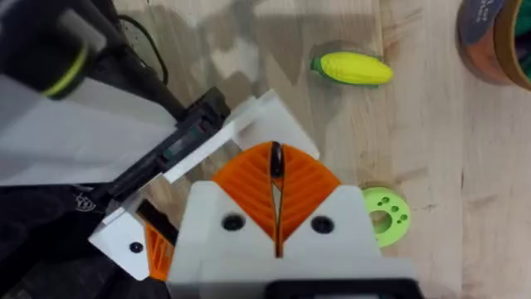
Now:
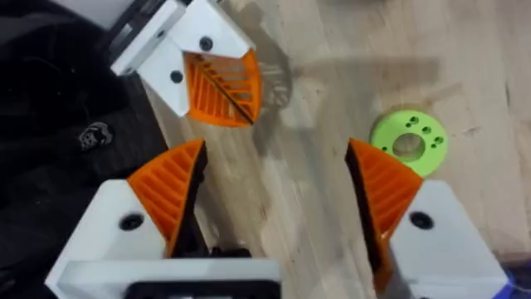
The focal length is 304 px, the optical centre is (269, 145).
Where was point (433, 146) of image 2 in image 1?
[398, 222]
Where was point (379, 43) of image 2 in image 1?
[361, 126]
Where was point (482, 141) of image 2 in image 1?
[437, 215]
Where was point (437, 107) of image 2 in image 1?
[404, 186]
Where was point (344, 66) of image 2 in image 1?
[327, 144]
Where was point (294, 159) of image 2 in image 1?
hidden
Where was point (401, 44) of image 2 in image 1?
[380, 129]
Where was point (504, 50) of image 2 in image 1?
[465, 144]
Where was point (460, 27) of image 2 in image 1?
[432, 121]
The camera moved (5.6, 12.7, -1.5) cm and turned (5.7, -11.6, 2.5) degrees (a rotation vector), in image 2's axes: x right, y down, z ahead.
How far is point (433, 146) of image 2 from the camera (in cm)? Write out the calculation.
Match in image 1: (398, 222)
Lens distortion: small
Without the rotation = (398, 222) rotated by (-5.7, 11.6, -2.5) degrees = (489, 259)
Parallax in y = 259 − 146 = 113 px
Pixels from centre = 259 − 145 = 114 px
Depth = (focal length × move down − pixels from centre × move ahead) ÷ parallax = (304 × 12.7 − 114 × (-1.5)) ÷ 113 = (3860.8 − (-171)) ÷ 113 = 4031.8 ÷ 113 = 35.7 cm
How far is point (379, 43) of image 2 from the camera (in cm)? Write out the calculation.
Match in image 1: (361, 126)
Lens distortion: small
Without the rotation = (361, 126) rotated by (-5.7, 11.6, -2.5) degrees = (433, 150)
Parallax in y = 150 − 43 = 107 px
Pixels from centre = 150 − 145 = 5 px
Depth = (focal length × move down − pixels from centre × move ahead) ÷ parallax = (304 × 12.7 − 5 × (-1.5)) ÷ 107 = (3860.8 − (-7.5)) ÷ 107 = 3868.3 ÷ 107 = 36.2 cm
